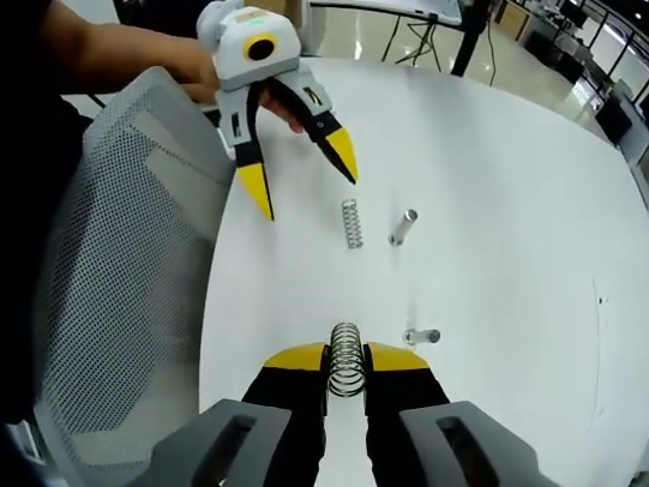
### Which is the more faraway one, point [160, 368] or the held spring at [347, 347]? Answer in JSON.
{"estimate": "point [160, 368]"}

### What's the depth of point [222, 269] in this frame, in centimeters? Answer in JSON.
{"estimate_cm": 25.8}

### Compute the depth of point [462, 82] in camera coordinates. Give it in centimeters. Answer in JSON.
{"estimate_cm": 39.9}

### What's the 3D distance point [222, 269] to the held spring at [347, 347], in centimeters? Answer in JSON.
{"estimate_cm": 18.6}

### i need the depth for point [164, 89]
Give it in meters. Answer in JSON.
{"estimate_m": 0.192}

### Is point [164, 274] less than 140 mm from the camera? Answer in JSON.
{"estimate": false}

